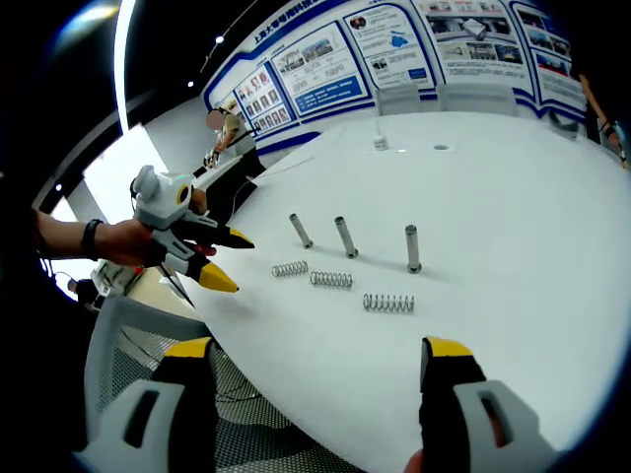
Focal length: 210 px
Operator: How far off is the spot at pixel <338, 147> from whoever took this picture?
Robot: 699 mm.
Operator: Estimate how far from the lens the spot at pixel <375, 353> is.
Robot: 164 mm.
Operator: From the viewpoint of this shot, is the spot at pixel <483, 203> under 100 mm away? (Y/N)
Robot: N.
Operator: Estimate depth: the spot at pixel <174, 183>.
Robot: 198 mm.
Operator: Along the viewing direction, how far away is the spot at pixel <477, 124>?
Robot: 493 mm.
